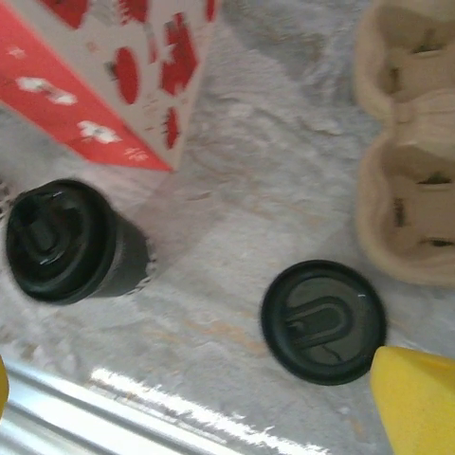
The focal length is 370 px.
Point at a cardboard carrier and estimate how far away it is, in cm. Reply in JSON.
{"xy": [102, 71], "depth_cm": 24.0}
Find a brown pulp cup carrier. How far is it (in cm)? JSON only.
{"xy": [421, 59], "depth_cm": 28.4}
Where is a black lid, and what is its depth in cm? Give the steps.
Position in the image: (323, 318)
Edges: (293, 374), (352, 270)
Size in pixels = √((352 − 293)² + (374 − 270)²) = 120 px
True size ≈ 8.6 cm
Distance = focal length × true size ÷ size in pixels = 370 × 8.6 ÷ 120 = 26.5 cm
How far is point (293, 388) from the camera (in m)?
0.28
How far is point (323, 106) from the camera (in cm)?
32.7
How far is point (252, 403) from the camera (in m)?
0.29
